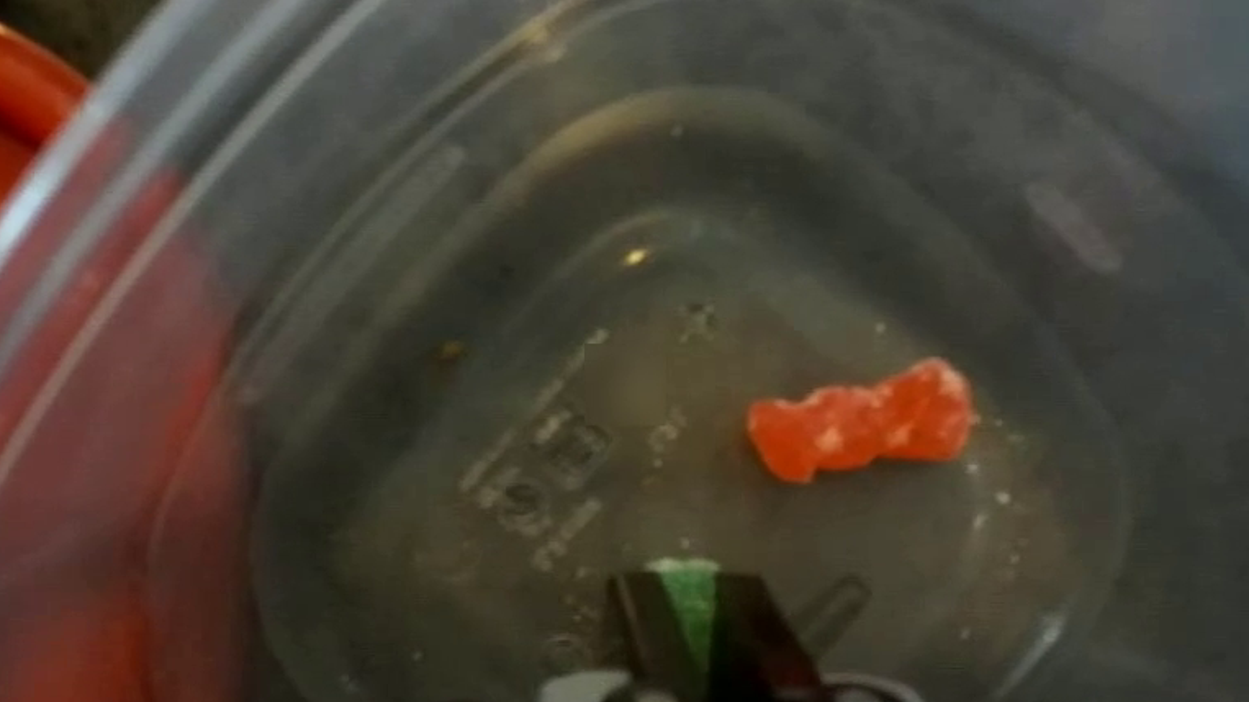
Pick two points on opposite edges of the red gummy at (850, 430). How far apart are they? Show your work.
Actual size ≈ 3.0 cm
Opposite edges: (757, 454), (972, 401)
Size in the image = √((972 − 757)² + (454 − 401)²) = 221 px
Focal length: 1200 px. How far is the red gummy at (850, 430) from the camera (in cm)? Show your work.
Distance = focal length × actual size / size in the image = 1200 × 3.0 / 221 = 16.3 cm
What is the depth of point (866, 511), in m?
0.172
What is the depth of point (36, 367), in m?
0.088
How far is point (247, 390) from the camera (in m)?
0.160
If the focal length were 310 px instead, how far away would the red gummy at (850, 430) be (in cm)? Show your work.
Distance = focal length × actual size / size in the image = 310 × 3.0 / 221 = 4.2 cm
